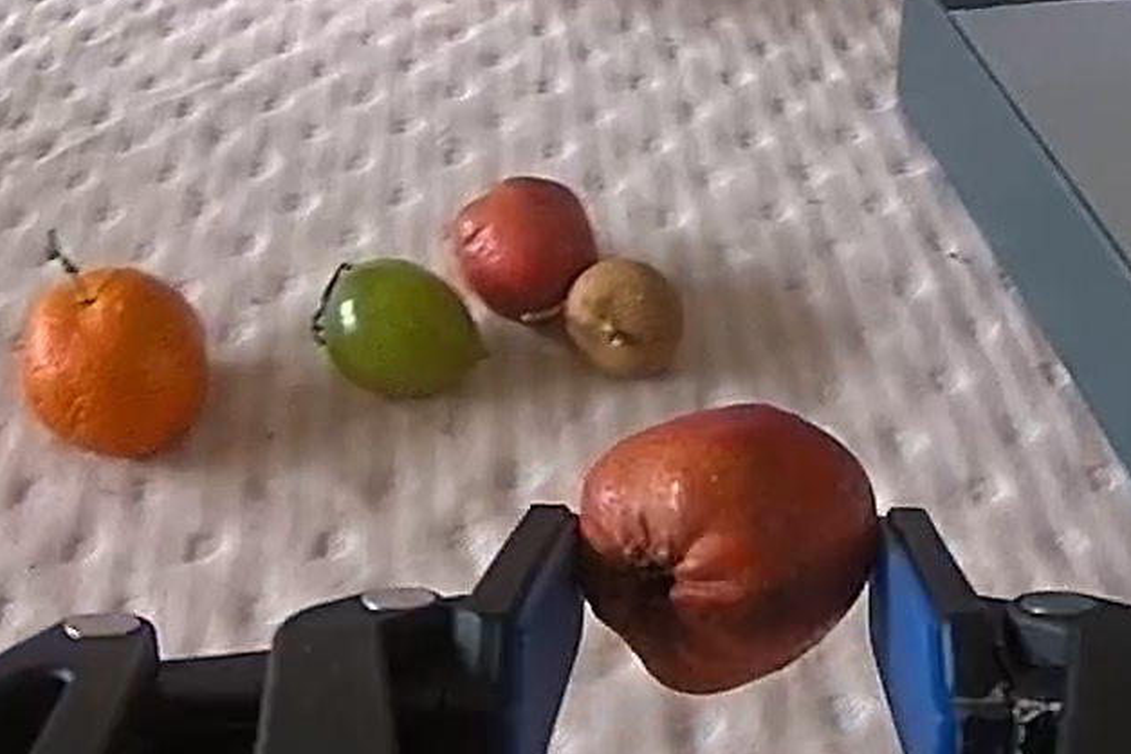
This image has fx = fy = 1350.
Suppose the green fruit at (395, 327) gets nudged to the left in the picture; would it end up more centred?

no

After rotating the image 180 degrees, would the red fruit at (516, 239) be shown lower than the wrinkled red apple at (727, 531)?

yes

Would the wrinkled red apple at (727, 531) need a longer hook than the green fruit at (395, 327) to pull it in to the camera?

no

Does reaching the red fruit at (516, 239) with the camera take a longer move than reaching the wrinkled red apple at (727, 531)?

yes

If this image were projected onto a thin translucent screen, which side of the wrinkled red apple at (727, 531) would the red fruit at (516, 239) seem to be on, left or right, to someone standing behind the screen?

right

